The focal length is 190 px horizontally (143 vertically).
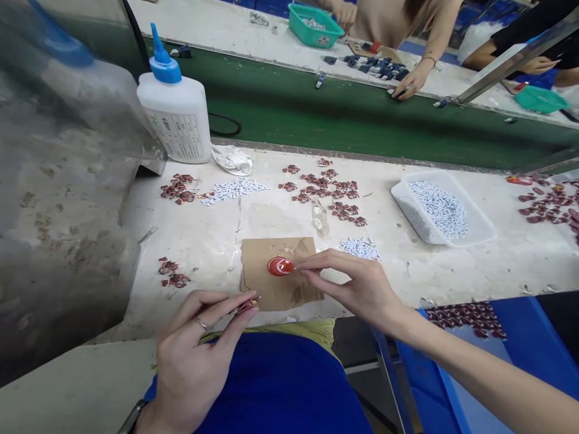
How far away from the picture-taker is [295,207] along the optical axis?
1.184 feet

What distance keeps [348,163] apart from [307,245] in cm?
27.6

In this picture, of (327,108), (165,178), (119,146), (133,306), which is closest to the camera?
(119,146)

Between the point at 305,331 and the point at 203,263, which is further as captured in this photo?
the point at 305,331

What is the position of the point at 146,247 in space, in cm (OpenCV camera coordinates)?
(-21.1, 5.9, 25.4)

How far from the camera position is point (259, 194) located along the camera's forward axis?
1.134ft

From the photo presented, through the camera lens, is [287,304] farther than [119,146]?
Yes

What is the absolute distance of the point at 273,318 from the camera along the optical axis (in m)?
0.270

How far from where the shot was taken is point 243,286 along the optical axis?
272 millimetres

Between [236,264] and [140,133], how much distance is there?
267 mm

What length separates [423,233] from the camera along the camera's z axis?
16.43 inches

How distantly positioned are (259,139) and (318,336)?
23.03 inches

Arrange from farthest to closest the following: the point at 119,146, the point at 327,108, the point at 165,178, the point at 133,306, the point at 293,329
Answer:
1. the point at 327,108
2. the point at 293,329
3. the point at 165,178
4. the point at 133,306
5. the point at 119,146

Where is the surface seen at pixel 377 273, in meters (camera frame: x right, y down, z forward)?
(0.093, 0.080, 0.212)

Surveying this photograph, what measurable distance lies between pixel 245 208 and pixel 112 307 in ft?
0.789

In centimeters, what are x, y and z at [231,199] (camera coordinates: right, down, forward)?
(-10.4, -4.1, 32.4)

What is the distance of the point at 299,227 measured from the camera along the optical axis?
34.6 centimetres

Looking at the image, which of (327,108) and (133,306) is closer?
(133,306)

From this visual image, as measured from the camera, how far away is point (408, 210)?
0.429 meters

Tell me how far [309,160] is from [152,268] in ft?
1.286

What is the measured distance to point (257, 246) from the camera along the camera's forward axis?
306mm

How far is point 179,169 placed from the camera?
1.036ft

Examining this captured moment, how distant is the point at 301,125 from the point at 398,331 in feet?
1.766
